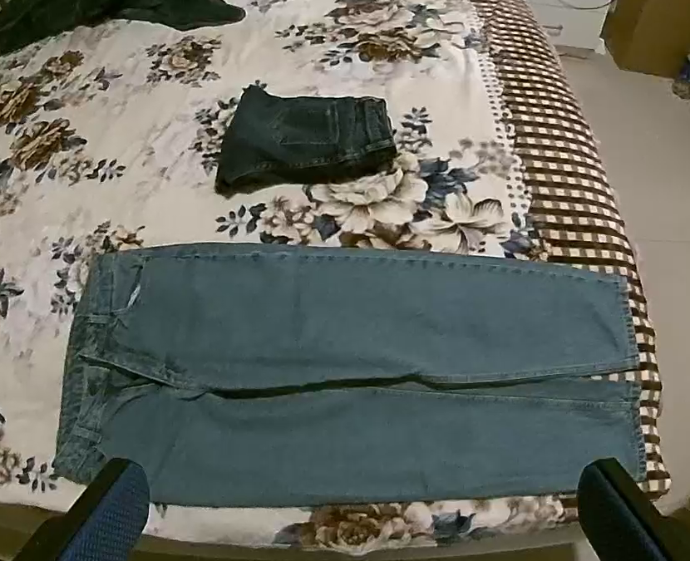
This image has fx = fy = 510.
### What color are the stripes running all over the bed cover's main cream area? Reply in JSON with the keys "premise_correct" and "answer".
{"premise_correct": false, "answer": "The main cream area has a flower pattern, not stripes."}

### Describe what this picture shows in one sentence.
A pair of blue-grey jeans is laid flat on a bed with a floral cover, with a folded dark pair behind it and the gripper's two fingers at the bottom corners.

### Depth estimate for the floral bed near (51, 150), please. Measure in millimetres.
917

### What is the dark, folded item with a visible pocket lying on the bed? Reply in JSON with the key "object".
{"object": "folded jeans"}

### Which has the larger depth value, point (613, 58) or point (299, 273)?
point (613, 58)

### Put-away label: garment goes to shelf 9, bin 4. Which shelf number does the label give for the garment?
The label says shelf 9.

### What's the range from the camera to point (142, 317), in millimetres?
722

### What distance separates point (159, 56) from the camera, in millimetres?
1059

